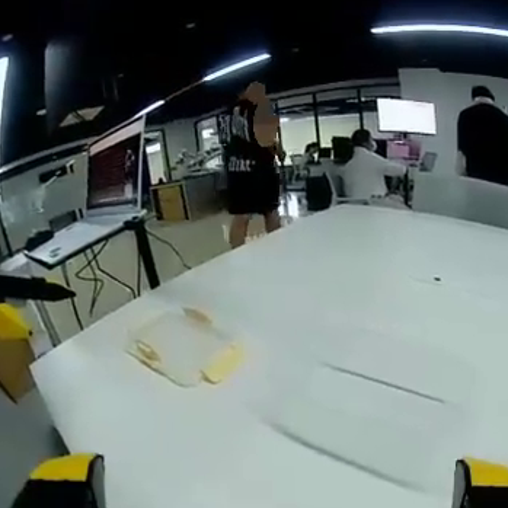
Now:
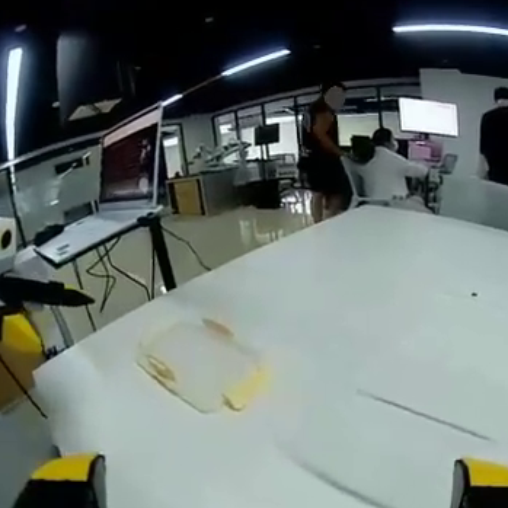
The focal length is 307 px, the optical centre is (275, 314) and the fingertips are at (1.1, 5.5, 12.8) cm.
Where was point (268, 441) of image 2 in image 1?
[247, 411]
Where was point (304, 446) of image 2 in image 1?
[282, 414]
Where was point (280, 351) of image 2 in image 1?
[257, 334]
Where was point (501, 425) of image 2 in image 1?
[471, 398]
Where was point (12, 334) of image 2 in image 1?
out of view
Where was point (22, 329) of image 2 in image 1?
[8, 316]
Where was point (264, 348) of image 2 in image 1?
[242, 332]
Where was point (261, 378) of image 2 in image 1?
[238, 357]
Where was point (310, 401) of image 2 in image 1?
[282, 374]
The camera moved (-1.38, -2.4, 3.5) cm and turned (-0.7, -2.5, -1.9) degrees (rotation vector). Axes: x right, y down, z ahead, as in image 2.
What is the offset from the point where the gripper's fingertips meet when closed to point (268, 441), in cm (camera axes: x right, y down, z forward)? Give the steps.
Match in image 1: (247, 411)
Lens distortion: too large to triangulate
Depth by eye ≈ 27.0 cm
Right of the camera ≈ -0.6 cm
Down from the camera ≈ 11.9 cm
Offset = (right, down, depth) − fingertips = (-0.6, 11.9, 27.0) − (1.1, 5.5, 12.8) = (-1.7, 6.4, 14.2) cm
Between the fingers? no
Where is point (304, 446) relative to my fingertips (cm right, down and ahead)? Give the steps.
Match in image 1: (282, 414)
Lens distortion: too large to triangulate
Depth by eye ≈ 26.1 cm
Right of the camera ≈ 2.7 cm
Down from the camera ≈ 12.0 cm
Offset = (right, down, depth) − fingertips = (2.7, 12.0, 26.1) − (1.1, 5.5, 12.8) = (1.6, 6.5, 13.3) cm
Between the fingers? no
